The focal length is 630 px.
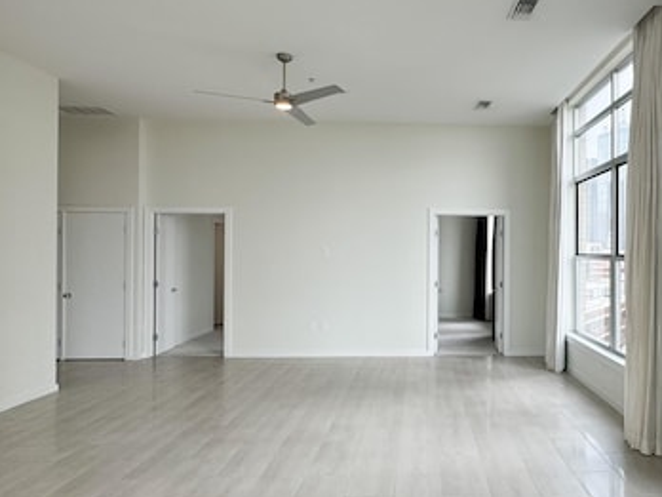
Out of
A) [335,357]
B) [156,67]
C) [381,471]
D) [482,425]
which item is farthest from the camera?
[335,357]

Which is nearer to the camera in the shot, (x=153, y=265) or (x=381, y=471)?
(x=381, y=471)

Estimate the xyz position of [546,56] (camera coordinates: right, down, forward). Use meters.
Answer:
(1.96, -1.75, 5.45)

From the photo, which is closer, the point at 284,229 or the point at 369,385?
the point at 369,385

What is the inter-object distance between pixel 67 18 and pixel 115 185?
3.82 metres

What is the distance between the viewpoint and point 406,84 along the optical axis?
6.60 m

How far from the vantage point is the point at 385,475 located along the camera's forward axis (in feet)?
13.1

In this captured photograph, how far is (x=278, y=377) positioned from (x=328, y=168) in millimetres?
2958

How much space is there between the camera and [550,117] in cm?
786

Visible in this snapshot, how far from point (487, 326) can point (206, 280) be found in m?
5.35

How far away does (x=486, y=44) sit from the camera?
5.22 m

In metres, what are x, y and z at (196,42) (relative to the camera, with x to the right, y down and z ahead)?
(-1.10, -1.75, 5.63)

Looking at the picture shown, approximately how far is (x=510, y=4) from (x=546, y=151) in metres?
4.39

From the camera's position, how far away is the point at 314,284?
28.5ft

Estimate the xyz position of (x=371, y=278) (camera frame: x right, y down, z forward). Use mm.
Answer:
(593, 417, 8602)

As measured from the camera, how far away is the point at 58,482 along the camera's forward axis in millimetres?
4196

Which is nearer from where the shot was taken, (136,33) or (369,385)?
(136,33)

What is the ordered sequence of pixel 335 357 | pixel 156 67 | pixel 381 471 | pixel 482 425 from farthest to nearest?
pixel 335 357 > pixel 156 67 > pixel 482 425 > pixel 381 471

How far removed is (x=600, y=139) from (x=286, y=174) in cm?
424

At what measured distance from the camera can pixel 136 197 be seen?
8784mm

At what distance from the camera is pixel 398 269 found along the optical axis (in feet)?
28.0

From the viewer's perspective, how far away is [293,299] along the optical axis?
870 centimetres

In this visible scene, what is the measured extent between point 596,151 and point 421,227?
281 centimetres
